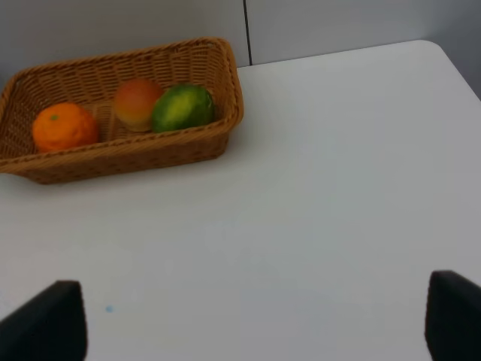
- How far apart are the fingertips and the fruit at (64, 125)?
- around 44.4 cm
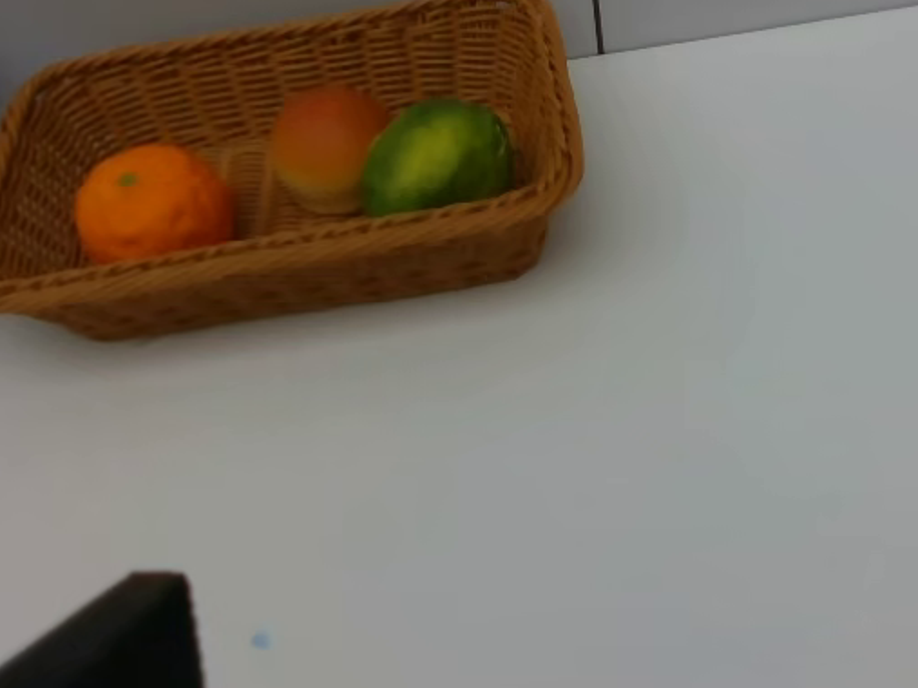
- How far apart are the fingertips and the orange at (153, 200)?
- around 44.4 cm
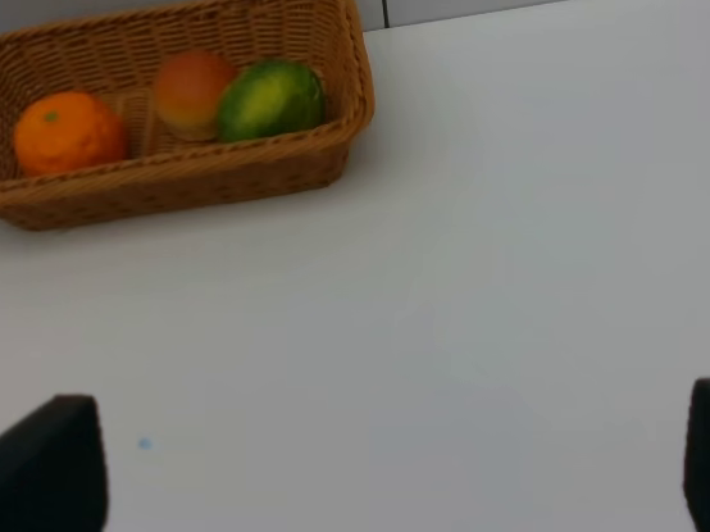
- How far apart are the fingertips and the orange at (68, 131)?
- around 44.4 cm
